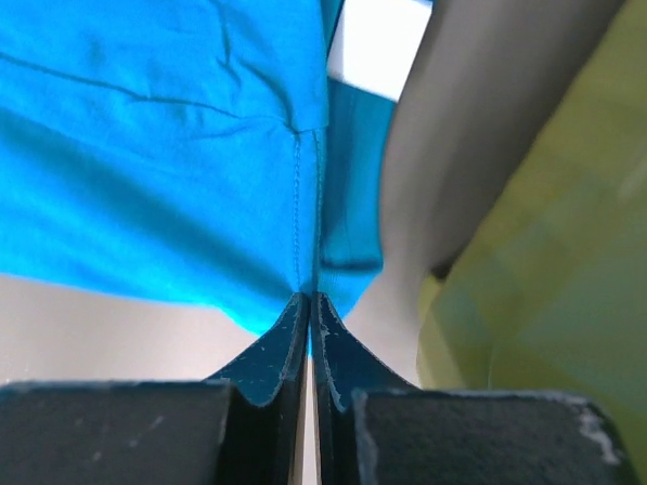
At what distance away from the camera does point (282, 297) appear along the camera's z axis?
16.9 cm

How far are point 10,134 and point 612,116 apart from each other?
0.181 m

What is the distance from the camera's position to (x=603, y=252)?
97 mm

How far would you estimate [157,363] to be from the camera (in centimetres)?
19.3

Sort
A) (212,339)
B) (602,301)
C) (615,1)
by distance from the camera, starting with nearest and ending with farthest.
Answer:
(602,301) → (615,1) → (212,339)

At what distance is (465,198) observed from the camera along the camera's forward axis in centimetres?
16.4

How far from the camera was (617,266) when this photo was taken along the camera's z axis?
0.093 meters

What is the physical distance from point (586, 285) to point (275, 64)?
0.104 metres

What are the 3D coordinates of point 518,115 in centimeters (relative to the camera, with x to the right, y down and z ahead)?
(6.8, -4.5, 14.8)

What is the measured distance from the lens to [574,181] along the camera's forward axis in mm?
112

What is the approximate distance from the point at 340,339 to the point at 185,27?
10.1cm

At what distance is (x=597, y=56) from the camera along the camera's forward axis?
0.121 metres

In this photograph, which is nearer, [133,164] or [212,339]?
[133,164]

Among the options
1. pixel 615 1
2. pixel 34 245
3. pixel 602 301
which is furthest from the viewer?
pixel 34 245

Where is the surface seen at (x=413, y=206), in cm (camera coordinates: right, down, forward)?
(3.4, -1.4, 16.3)

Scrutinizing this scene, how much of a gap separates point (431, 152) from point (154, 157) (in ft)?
0.320

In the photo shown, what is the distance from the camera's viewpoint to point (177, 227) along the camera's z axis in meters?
0.158

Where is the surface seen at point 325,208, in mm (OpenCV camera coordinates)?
(1, -13, 156)

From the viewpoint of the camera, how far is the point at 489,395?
0.110ft

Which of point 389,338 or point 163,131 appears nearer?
point 163,131

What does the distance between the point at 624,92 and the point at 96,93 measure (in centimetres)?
15.2

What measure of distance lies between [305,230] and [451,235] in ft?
0.201

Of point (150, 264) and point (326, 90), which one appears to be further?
point (150, 264)
